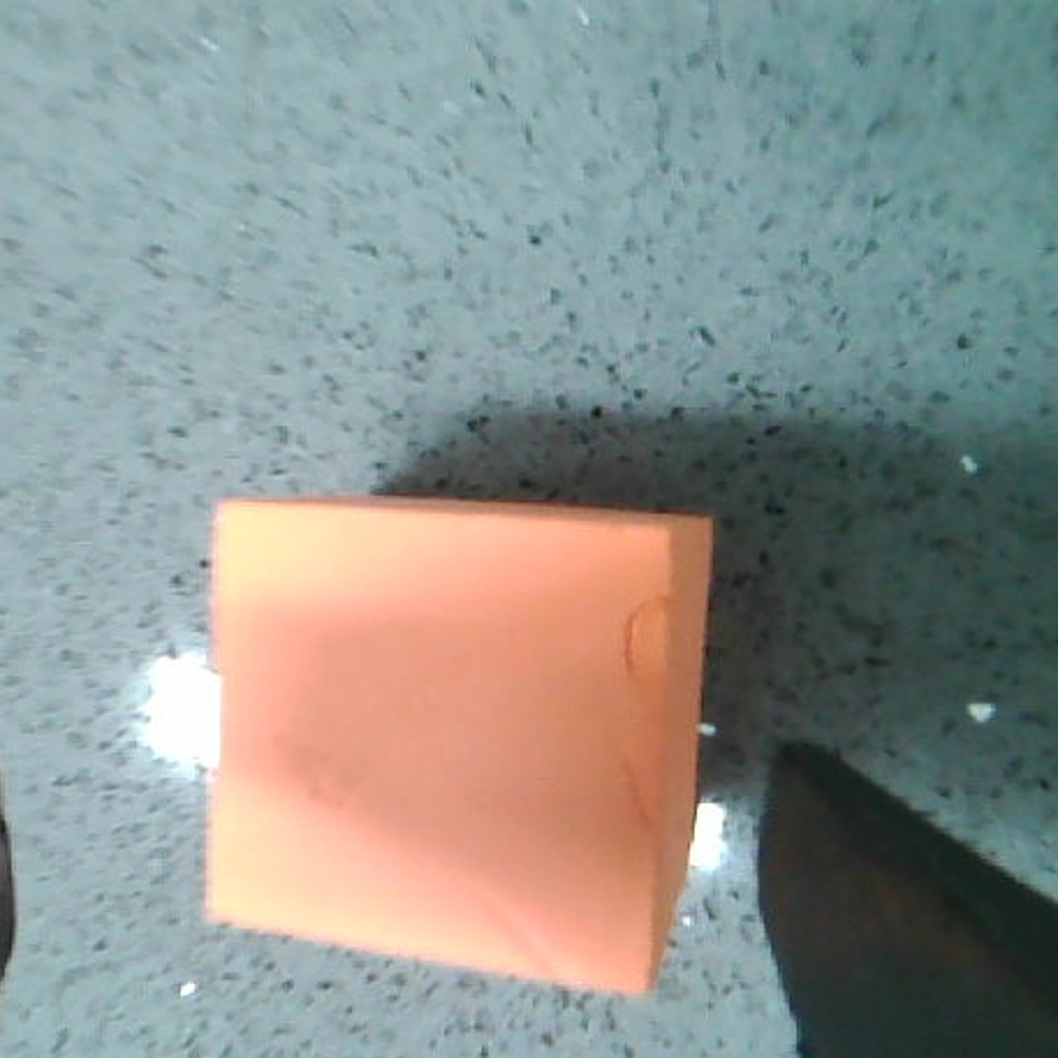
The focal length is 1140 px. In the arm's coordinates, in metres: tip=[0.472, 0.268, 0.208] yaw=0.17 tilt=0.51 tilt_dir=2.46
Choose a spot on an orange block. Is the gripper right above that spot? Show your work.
Orange block: pixel (459, 776)
Going straight down, the gripper lands at: (492, 783)
Error right in the picture ~ -0.004 m
Error up in the picture ~ 0.001 m
Picture right, in the arm's axes = (cos(yaw), sin(yaw)) = (cos(0.17), sin(0.17)) = (0.986, 0.169)
Picture up, in the arm's axes = (-sin(yaw), cos(yaw)) = (-0.169, 0.986)
Move = error right * picture right + error up * picture up = -0.004 * (0.986, 0.169) + 0.001 * (-0.169, 0.986) = (-0.004, 0.000) m
Goal = tip + move = (0.472, 0.268) + (-0.004, 0.000) = (0.468, 0.268) m
Distance to move = sqrt((-0.004)**2 + 0.000**2) = 0.004 m
Lined up (within 0.02 m)? 0.004 < 0.02, so yes
